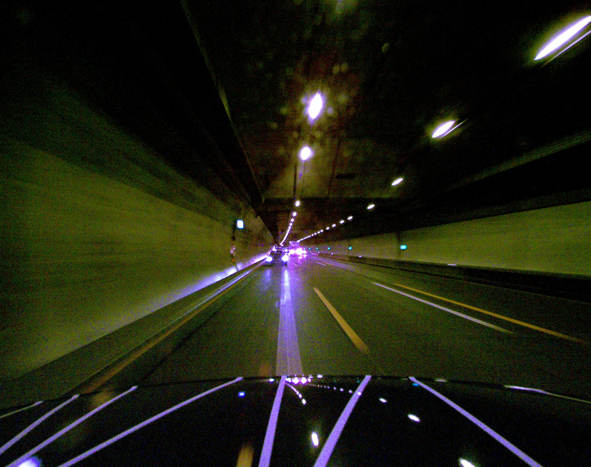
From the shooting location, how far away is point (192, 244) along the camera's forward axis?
9.63 metres

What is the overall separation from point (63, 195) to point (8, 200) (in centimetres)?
80

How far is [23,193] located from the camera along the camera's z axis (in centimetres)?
332

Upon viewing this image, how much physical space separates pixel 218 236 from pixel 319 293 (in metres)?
7.05

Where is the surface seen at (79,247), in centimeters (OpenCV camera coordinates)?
(-382, 24, 423)

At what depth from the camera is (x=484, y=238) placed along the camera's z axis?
15.7 metres

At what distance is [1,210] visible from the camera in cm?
304

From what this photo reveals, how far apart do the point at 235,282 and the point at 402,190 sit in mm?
13646

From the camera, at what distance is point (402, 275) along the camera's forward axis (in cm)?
1314

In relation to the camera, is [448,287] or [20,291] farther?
[448,287]

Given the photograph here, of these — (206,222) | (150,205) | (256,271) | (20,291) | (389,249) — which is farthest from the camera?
(389,249)

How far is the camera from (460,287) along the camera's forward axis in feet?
30.6

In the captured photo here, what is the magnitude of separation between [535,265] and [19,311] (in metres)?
17.8

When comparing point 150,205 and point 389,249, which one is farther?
point 389,249

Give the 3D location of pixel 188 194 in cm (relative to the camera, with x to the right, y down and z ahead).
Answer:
(-362, -131, 838)

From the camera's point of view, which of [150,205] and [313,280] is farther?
[313,280]

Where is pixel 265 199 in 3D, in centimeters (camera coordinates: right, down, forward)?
(-230, -252, 1861)

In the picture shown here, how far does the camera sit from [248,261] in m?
23.4

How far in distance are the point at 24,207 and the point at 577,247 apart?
1723 cm

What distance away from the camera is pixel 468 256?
1689 cm

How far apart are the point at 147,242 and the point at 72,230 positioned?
2.33 metres

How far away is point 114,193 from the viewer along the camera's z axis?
16.6 feet

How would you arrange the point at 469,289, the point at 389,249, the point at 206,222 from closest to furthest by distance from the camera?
the point at 469,289 → the point at 206,222 → the point at 389,249
